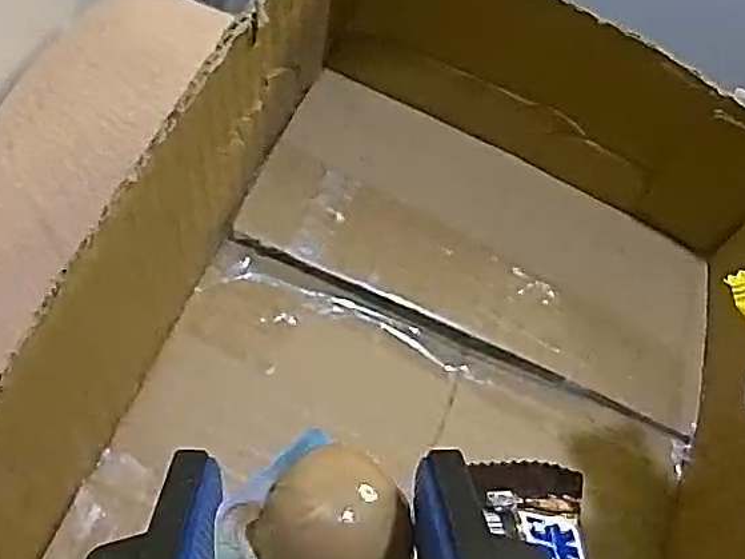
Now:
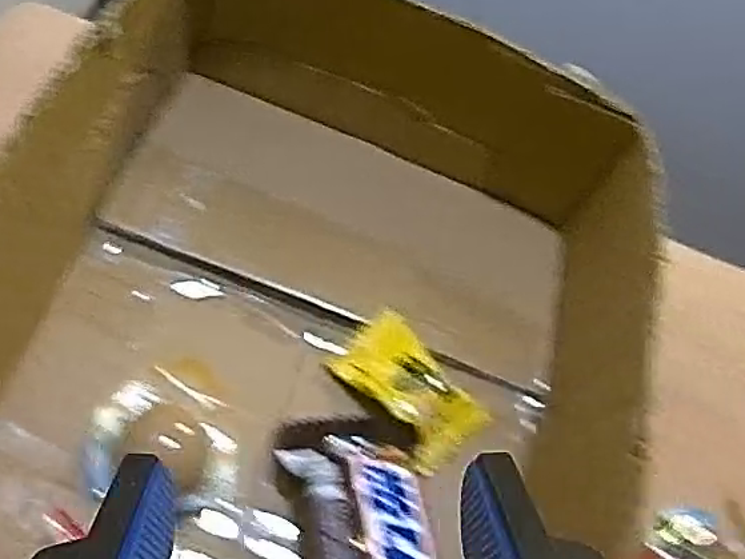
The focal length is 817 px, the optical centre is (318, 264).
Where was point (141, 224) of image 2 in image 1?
[278, 236]
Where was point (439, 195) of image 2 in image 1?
[585, 216]
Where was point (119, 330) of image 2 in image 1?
[252, 354]
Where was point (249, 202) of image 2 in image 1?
[393, 215]
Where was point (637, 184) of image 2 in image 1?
out of view
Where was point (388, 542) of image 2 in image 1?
out of view
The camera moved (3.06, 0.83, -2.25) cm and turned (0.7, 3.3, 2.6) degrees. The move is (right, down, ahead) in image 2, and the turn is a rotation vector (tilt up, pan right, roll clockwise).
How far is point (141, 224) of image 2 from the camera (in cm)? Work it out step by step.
In image 1: (278, 236)
Lens distortion: small
Without the rotation = (278, 236) rotated by (-0.7, -3.3, -2.6) degrees = (230, 249)
Disparity in x = 230 - 141 = 89 px
Pixels from centre = 230 - 318 = -88 px
Depth = (focal length * move right - pixels from centre * move ahead) / disparity = (817 * 3.06 - (-88) * (-2.25)) / 89 = (2500.02 - 198) / 89 = 2302.02 / 89 = 25.9 cm
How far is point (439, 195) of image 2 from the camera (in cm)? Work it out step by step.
In image 1: (585, 216)
Lens distortion: too large to triangulate
Depth ≈ 29.4 cm
